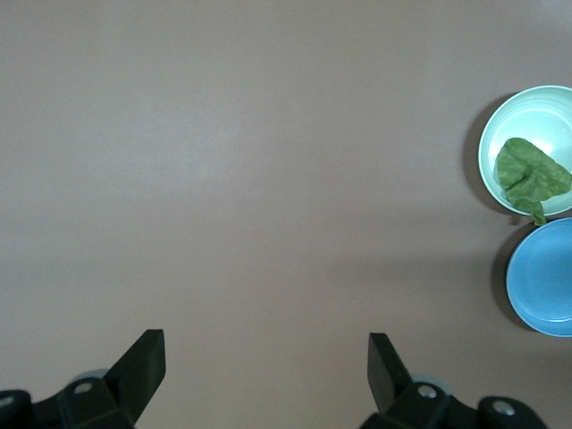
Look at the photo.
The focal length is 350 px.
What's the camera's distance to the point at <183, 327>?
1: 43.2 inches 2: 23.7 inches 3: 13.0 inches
2: 23.7 inches
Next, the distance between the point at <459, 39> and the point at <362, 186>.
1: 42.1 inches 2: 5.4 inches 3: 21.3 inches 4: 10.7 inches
4: 10.7 inches
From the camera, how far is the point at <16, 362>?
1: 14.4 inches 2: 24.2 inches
2: 24.2 inches
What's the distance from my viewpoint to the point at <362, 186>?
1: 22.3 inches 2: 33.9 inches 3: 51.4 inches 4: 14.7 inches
1: 22.3 inches
